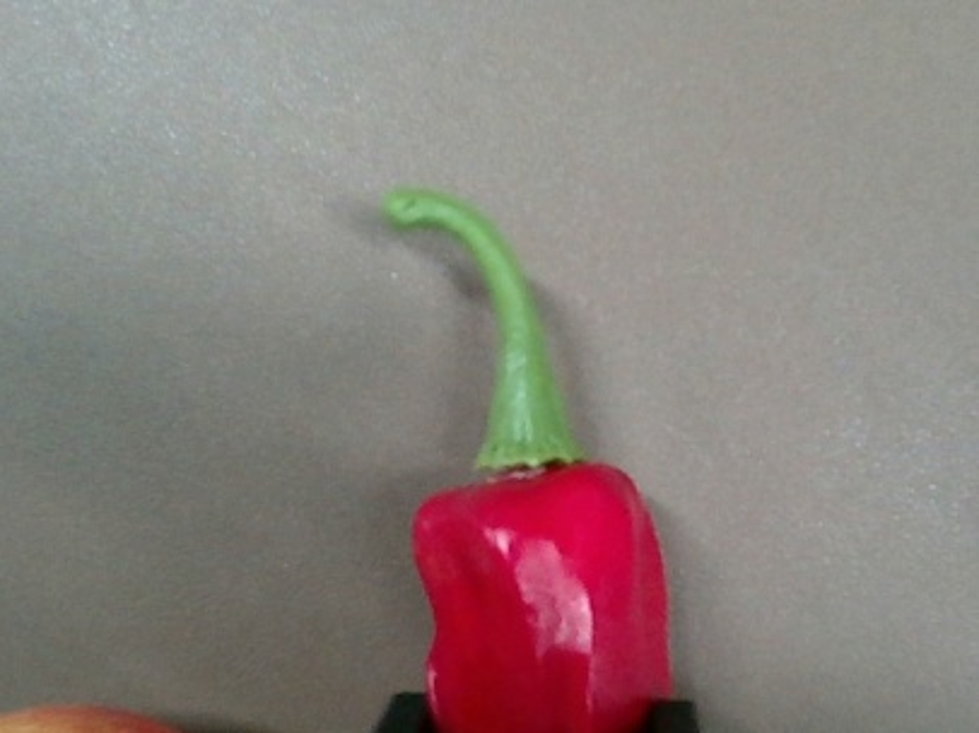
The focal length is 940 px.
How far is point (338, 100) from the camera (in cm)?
16.8
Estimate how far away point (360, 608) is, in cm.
16.9
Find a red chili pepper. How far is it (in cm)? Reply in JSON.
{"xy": [536, 555], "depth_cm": 13.8}
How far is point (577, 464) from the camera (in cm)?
15.3
